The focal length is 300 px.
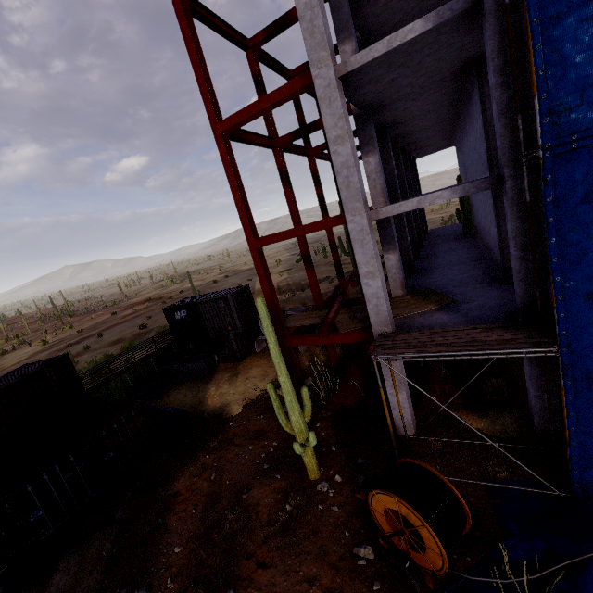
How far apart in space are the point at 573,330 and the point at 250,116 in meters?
10.1

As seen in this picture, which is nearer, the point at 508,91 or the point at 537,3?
the point at 537,3

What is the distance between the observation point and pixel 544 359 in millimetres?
7758

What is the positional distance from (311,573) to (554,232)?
9226 millimetres

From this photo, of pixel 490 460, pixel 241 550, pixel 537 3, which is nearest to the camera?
pixel 537 3

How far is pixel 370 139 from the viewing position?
11.6 meters

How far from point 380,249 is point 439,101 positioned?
6173 cm

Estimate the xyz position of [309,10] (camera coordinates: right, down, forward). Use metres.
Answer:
(0.35, -7.44, 7.71)

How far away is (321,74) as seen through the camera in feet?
26.5

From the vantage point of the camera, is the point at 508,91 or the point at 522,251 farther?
the point at 522,251

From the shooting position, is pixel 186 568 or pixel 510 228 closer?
pixel 510 228

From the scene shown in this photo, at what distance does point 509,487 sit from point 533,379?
291cm

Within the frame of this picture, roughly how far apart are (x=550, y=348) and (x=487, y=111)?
27.1 ft

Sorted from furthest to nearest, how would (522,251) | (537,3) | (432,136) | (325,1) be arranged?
(432,136) > (325,1) > (522,251) > (537,3)

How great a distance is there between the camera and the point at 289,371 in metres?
12.0

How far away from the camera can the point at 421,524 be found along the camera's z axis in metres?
5.82

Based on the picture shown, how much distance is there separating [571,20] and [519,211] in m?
3.53

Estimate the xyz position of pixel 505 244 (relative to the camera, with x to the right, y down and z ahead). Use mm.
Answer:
(7713, -1933, 10945)

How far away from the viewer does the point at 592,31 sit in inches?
184

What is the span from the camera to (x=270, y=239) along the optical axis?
1050cm

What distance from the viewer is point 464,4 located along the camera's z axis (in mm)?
6668

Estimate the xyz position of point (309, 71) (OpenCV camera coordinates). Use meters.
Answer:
(0.35, -6.28, 8.28)

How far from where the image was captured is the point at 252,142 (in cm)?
1178
